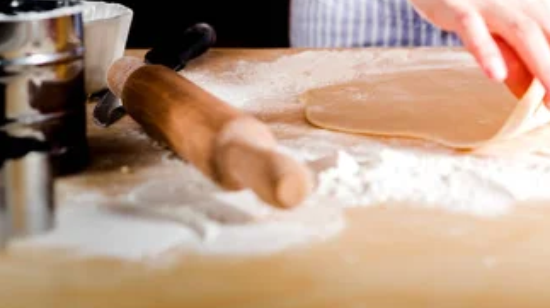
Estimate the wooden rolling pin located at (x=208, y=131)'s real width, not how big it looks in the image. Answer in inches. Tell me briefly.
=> Roughly 1.9 in.
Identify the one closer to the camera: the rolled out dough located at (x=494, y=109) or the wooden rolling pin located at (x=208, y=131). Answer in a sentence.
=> The wooden rolling pin is closer.
